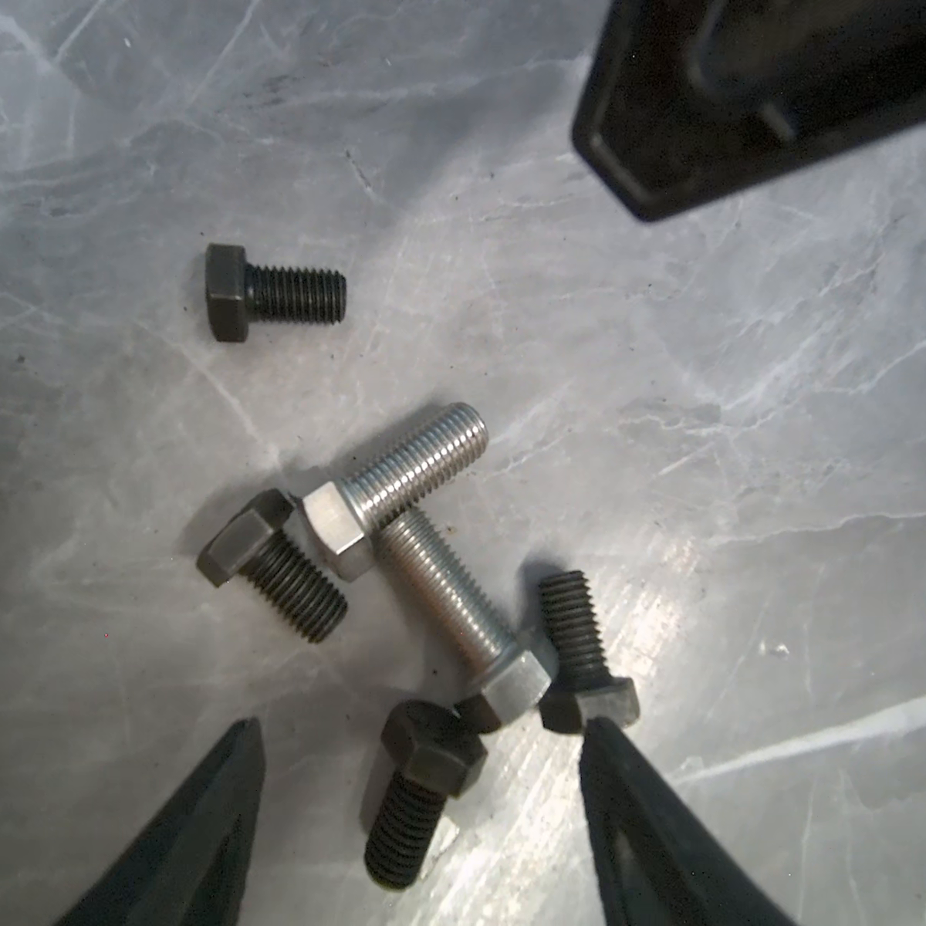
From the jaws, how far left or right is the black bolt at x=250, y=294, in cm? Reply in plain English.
Taken left-right from the claw, the black bolt at x=250, y=294 is located 4.1 cm to the left.
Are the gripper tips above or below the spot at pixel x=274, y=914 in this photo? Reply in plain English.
In the photo, the gripper tips are above the spot at pixel x=274, y=914.
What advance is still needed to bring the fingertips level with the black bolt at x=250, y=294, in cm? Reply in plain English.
For the fingertips to be even with the black bolt at x=250, y=294, the arm must advance 7.0 cm.
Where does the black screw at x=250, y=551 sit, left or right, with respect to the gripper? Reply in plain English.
To bring the tool in line with the black screw at x=250, y=551, nudge it left.
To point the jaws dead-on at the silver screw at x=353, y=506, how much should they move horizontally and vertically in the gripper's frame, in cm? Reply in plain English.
The in-plane displacement from the gripper axis to the silver screw at x=353, y=506 amounts to 1.5 cm to the left and 2.6 cm up.
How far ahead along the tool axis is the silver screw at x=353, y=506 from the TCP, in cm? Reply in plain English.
To be level with the silver screw at x=353, y=506, the gripper must still advance 3.8 cm.
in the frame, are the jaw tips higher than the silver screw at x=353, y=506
No.
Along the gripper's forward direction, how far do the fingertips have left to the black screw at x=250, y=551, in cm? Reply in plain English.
Looking down the gripper's axis, the fingertips are behind the black screw at x=250, y=551 by 3.2 cm.
